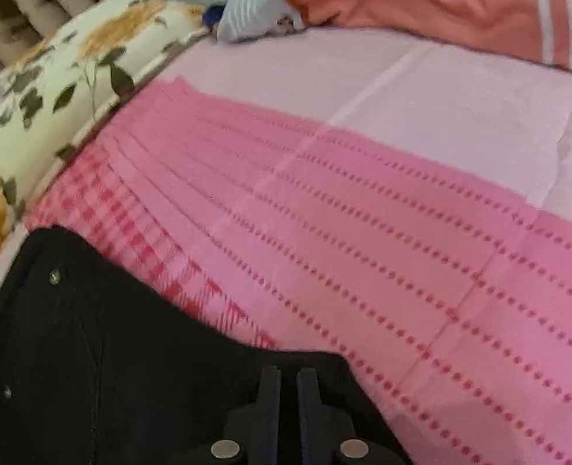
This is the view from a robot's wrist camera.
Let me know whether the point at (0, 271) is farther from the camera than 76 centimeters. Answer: No
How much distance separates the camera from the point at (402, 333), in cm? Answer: 14.2 centimeters
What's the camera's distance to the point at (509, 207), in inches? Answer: 6.0 inches
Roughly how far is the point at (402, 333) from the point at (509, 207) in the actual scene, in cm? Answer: 8.5 centimeters
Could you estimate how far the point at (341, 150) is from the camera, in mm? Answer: 228 millimeters
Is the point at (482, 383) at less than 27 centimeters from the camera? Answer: Yes
